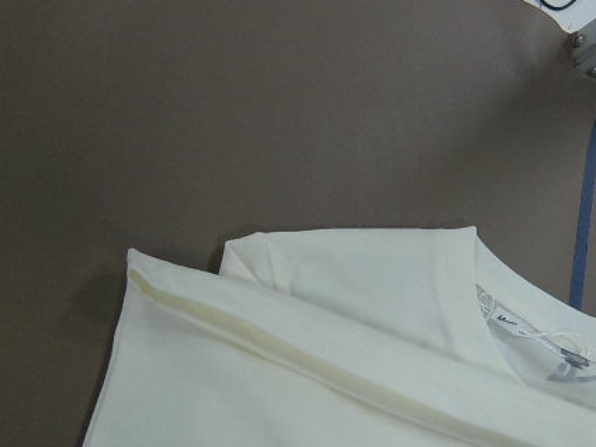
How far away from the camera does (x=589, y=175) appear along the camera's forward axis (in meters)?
0.43

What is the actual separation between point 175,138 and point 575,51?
0.996 ft

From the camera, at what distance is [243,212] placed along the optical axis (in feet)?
1.08

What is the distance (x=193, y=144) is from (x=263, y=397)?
0.13 m

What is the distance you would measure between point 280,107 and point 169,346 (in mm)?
141

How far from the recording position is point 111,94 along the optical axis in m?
0.32

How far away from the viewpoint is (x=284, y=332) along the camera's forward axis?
0.32 meters

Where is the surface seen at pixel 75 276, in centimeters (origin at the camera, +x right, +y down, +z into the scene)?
(-9.6, 2.3, 28.8)

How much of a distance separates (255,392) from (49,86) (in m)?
0.17

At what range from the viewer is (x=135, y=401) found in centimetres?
28.2

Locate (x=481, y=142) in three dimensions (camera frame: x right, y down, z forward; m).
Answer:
(0.115, -0.051, 0.404)

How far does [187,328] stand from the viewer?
0.980 feet

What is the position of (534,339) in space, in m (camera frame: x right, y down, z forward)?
(0.137, 0.067, 0.373)

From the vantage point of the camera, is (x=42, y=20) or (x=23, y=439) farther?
(x=42, y=20)

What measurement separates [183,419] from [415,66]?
24.8 centimetres

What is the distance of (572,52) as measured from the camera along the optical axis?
462 mm

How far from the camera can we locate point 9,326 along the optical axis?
27.3cm

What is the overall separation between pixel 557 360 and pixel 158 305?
0.23 meters

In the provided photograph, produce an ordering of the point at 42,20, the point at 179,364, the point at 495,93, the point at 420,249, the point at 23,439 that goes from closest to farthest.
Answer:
the point at 23,439
the point at 179,364
the point at 42,20
the point at 420,249
the point at 495,93

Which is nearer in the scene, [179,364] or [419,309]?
[179,364]

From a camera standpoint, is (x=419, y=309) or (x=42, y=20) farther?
(x=419, y=309)

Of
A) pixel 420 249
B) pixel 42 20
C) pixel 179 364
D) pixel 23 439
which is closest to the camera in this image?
pixel 23 439

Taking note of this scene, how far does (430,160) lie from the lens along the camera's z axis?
1.260 feet
